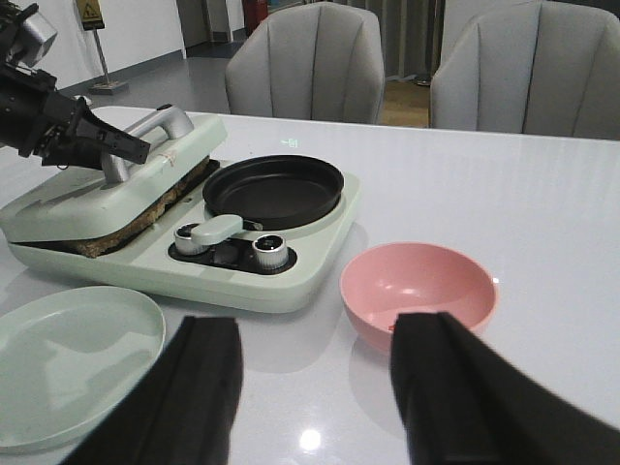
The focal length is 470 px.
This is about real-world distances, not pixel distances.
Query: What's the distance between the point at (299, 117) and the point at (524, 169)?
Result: Roughly 846 millimeters.
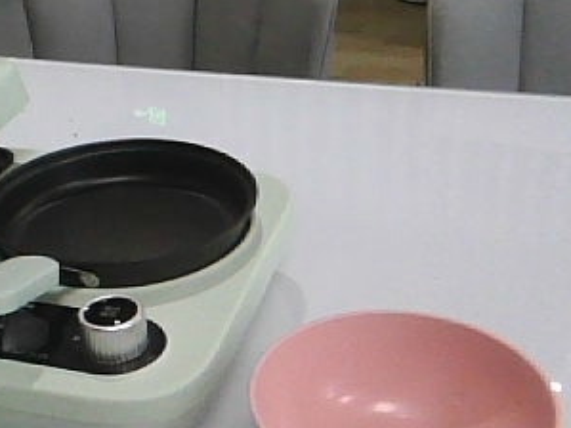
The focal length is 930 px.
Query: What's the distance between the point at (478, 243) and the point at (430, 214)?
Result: Roughly 50 millimeters.
